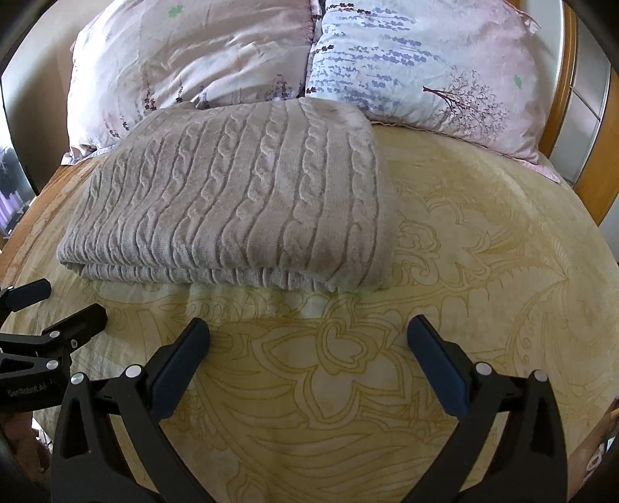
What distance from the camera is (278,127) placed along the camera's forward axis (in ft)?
0.499

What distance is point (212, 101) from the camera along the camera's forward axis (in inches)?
10.21

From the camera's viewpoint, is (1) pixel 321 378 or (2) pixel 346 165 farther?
(2) pixel 346 165

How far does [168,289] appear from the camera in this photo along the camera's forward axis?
12.8 cm

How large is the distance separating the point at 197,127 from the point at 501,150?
0.402 meters

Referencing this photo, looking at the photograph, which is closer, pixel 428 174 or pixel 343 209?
pixel 343 209

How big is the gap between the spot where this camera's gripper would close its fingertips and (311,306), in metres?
0.010

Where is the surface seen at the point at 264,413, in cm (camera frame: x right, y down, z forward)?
(-2.0, 7.1, 8.7)

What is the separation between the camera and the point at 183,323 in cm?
11.5

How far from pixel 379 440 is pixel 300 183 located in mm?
135

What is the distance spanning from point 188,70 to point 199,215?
0.300 metres

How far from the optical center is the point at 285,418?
0.086m

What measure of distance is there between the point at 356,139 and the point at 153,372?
16.5cm

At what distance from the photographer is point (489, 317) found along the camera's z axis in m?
0.113

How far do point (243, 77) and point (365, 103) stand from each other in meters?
0.165

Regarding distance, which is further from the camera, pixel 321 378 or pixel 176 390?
pixel 321 378

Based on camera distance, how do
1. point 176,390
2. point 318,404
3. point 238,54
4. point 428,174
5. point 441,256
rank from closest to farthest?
point 176,390
point 318,404
point 441,256
point 428,174
point 238,54

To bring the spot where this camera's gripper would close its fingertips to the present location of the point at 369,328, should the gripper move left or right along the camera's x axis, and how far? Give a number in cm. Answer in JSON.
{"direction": "right", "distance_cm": 3.0}

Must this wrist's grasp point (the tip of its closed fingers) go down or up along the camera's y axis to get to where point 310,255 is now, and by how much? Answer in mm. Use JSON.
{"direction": "up", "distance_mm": 35}

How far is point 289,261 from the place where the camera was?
3.93 inches

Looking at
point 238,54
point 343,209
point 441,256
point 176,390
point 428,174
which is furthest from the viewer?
point 238,54

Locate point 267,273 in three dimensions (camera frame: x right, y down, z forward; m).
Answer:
(-0.021, 0.011, 0.122)

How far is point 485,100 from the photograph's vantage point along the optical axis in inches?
8.12

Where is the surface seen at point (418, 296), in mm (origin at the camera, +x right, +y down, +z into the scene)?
(63, 26, 125)

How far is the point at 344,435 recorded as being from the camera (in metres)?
0.081

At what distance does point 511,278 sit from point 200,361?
0.207 m

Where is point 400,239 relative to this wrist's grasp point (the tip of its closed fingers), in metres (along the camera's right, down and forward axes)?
(0.061, -0.045, 0.024)
